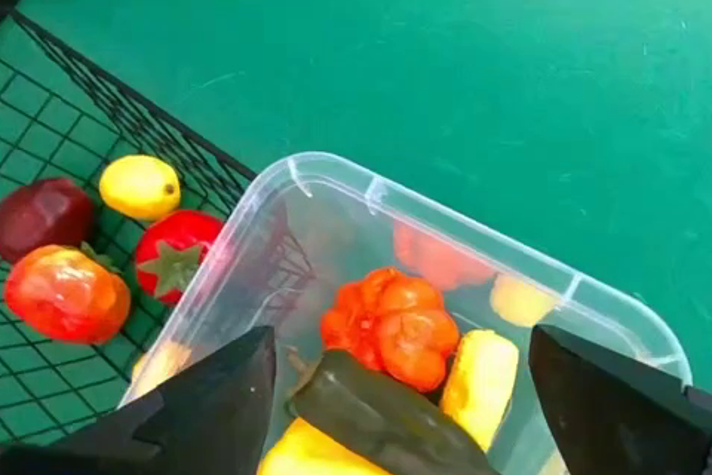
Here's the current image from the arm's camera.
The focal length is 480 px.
Left or right: which way must the jaws travel to line up with the orange-red tomato at pixel 66,294? Reply in plain English.
left
Which direction and how far sideways to align the fingertips with the red vegetable at pixel 42,217? (Unit: inches) Reply in plain English.
It comes to 9.9 inches left.
I need the approach-axis distance from the fingertips to the red vegetable at pixel 42,217. (Unit: inches) Reply in plain English.
9.7 inches forward.
sideways offset the dark green pepper at pixel 373,413 vs gripper
(Unit: inches) Reply in plain English.
That's 0.3 inches left.
If we only count the gripper's forward direction, how far is the dark green pepper at pixel 373,413 from the fingertips? (Unit: inches) Reply in plain English.
Close to 3.2 inches.
How far forward until the jaws are level with the orange-red tomato at pixel 66,294? (Unit: inches) Reply in plain English.
The orange-red tomato at pixel 66,294 is 7.4 inches ahead.
Looking through the wrist camera, do I go up or down to face the dark green pepper at pixel 373,413 head-on? Reply in plain English.
Shift down, then it points at the dark green pepper at pixel 373,413.
